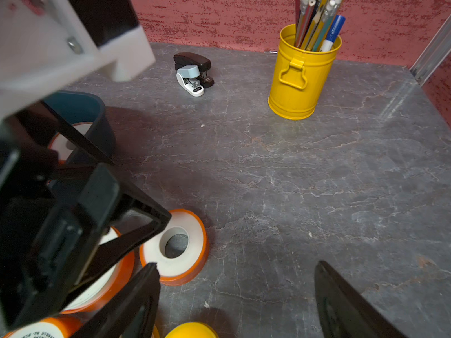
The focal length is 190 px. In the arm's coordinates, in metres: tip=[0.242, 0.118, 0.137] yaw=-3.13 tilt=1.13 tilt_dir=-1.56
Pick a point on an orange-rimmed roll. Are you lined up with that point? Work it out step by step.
Orange-rimmed roll: at (180, 269)
Going straight down, the gripper lands at: (236, 300)
Offset right in the image ≈ -0.056 m
Offset up in the image ≈ 0.022 m
Image right, in the arm's axes = (cos(yaw), sin(yaw)) = (cos(-3.13), sin(-3.13)) = (-1.000, -0.012)
Image up, in the arm's axes = (-sin(yaw), cos(yaw)) = (0.012, -1.000)
Move = offset right × image right + offset up × image up = -0.056 × (-1.000, -0.012) + 0.022 × (0.012, -1.000) = (0.056, -0.021) m
Goal = tip + move = (0.242, 0.118) + (0.056, -0.021) = (0.298, 0.097) m
Length of the move = √(0.056² + (-0.021)²) = 0.060 m
Lined up (within 0.02 m)? 0.060 ≥ 0.02, so no
